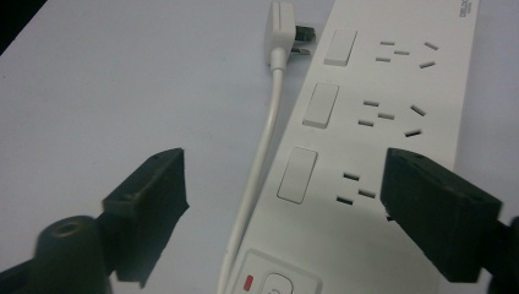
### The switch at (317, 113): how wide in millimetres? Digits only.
13

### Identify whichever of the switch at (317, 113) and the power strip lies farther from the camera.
switch

